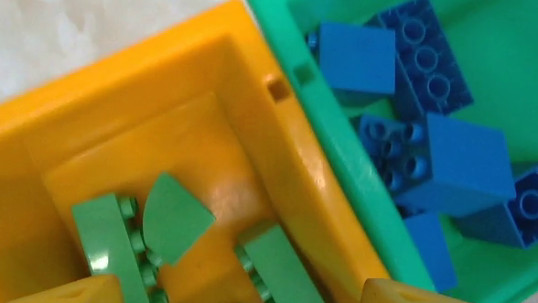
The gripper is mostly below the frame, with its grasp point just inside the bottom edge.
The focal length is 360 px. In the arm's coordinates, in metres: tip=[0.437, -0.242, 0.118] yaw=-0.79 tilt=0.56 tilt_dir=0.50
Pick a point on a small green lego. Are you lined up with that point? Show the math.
Small green lego: at (113, 245)
Going straight down, the gripper lands at: (210, 245)
Error right in the image ≈ -0.045 m
Error up in the image ≈ 0.005 m
Image right, in the arm's axes = (cos(yaw), sin(yaw)) = (cos(-0.79), sin(-0.79)) = (0.704, -0.710)
Image up, in the arm's axes = (-sin(yaw), cos(yaw)) = (0.710, 0.704)
Move = error right × image right + error up × image up = -0.045 × (0.704, -0.710) + 0.005 × (0.710, 0.704) = (-0.028, 0.035) m
Goal = tip + move = (0.437, -0.242) + (-0.028, 0.035) = (0.409, -0.207) m
Distance to move = √((-0.028)² + 0.035²) = 0.045 m
Lined up (within 0.02 m)? 0.045 ≥ 0.02, so no
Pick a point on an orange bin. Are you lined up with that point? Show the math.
Orange bin: at (195, 103)
Going straight down, the gripper lands at: (210, 245)
Error right in the image ≈ -0.009 m
Error up in the image ≈ 0.075 m
Image right, in the arm's axes = (cos(yaw), sin(yaw)) = (cos(-0.79), sin(-0.79)) = (0.704, -0.710)
Image up, in the arm's axes = (-sin(yaw), cos(yaw)) = (0.710, 0.704)
Move = error right × image right + error up × image up = -0.009 × (0.704, -0.710) + 0.075 × (0.710, 0.704) = (0.047, 0.059) m
Goal = tip + move = (0.437, -0.242) + (0.047, 0.059) = (0.484, -0.183) m
Distance to move = √(0.047² + 0.059²) = 0.075 m
Lined up (within 0.02 m)? 0.075 ≥ 0.02, so no
